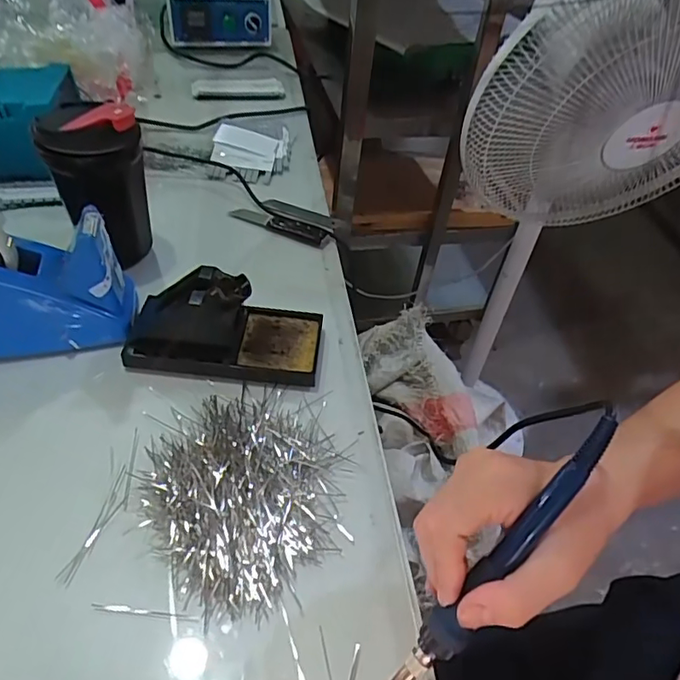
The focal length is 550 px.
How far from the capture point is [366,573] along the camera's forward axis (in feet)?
1.17

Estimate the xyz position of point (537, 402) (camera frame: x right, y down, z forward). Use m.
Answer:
(0.548, 0.174, 1.518)

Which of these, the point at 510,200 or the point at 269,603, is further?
the point at 510,200

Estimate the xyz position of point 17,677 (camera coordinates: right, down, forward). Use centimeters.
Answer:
(-17.6, 18.4, 29.7)

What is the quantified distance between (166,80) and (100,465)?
2.489 ft

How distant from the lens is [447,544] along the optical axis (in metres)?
0.27

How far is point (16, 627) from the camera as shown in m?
0.32

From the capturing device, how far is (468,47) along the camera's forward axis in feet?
4.33

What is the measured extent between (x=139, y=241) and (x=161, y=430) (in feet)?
0.70

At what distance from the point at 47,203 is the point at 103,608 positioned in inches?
17.48

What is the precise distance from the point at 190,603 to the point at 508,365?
5.453ft

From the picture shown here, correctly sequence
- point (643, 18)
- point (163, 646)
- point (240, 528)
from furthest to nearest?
point (643, 18)
point (240, 528)
point (163, 646)

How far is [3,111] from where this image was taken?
0.57 meters

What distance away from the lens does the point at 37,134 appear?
44.4 cm

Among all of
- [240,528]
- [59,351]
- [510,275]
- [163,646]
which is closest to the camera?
[163,646]

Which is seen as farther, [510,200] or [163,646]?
[510,200]

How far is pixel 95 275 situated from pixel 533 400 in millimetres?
1318

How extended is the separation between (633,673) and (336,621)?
9.51 inches

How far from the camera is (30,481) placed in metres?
0.38

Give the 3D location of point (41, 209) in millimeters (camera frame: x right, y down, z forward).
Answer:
(-321, -141, 588)

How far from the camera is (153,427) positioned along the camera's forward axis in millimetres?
416

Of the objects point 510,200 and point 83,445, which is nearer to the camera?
point 83,445

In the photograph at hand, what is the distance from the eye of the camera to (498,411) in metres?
1.03
